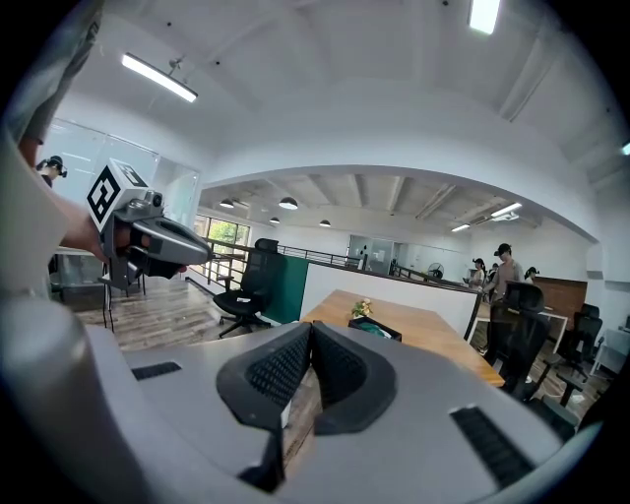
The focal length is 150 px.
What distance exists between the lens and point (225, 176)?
8.256 ft

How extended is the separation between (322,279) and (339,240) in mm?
5271

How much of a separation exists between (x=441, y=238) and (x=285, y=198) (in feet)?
21.08

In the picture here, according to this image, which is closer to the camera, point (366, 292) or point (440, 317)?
point (440, 317)

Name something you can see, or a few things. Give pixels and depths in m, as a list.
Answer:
- tissue box [376,330]: 0.567 m

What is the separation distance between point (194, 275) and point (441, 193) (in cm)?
720.8

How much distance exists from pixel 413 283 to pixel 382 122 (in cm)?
200.1

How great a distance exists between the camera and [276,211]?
7.11 m

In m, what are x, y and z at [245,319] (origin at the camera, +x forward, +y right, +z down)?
(1.604, -0.870, 0.866)

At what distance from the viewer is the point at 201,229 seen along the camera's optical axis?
516.9cm

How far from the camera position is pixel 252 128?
2362 mm

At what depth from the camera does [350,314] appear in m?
0.94

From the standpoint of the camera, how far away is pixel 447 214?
485.7cm

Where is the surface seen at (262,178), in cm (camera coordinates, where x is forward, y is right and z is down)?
(237.5, -95.9, -121.5)

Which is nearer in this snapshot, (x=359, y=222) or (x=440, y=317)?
(x=440, y=317)

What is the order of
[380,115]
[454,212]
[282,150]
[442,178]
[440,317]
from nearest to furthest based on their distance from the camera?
[440,317] → [442,178] → [380,115] → [282,150] → [454,212]

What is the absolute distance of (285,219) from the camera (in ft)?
23.91

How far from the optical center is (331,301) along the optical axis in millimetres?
1133
